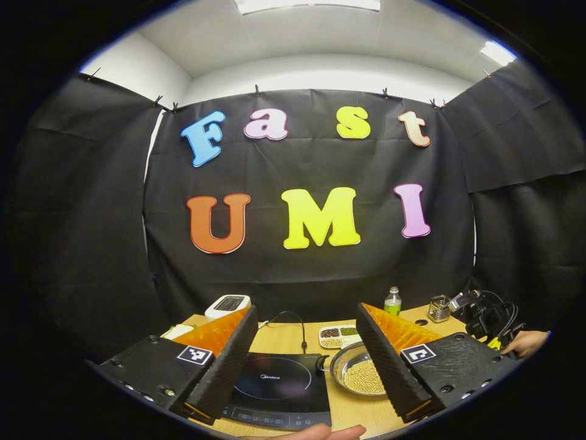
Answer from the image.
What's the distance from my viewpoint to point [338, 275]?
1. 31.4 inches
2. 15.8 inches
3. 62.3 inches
1
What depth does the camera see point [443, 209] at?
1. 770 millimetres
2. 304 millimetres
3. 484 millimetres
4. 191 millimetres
1
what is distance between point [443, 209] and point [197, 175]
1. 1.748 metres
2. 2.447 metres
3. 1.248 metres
3
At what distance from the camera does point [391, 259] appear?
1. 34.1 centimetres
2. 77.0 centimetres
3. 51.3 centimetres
2
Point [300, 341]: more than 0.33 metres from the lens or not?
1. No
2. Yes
2
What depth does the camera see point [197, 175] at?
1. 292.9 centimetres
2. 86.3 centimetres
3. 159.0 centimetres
2
